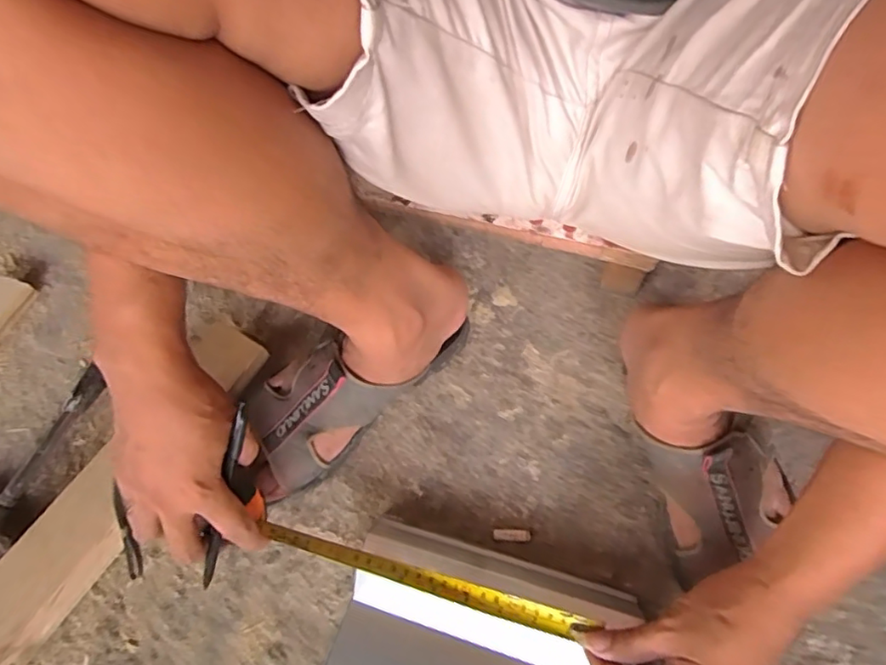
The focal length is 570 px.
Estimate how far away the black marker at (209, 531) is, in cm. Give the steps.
Opposite edges: (245, 407), (203, 587)
Actual size across the view ≈ 13.3 cm
Size in the image = √((245 − 203)² + (587 − 407)²) = 185 px
Distance = focal length × actual size / size in the image = 570 × 13.3 / 185 = 41.0 cm
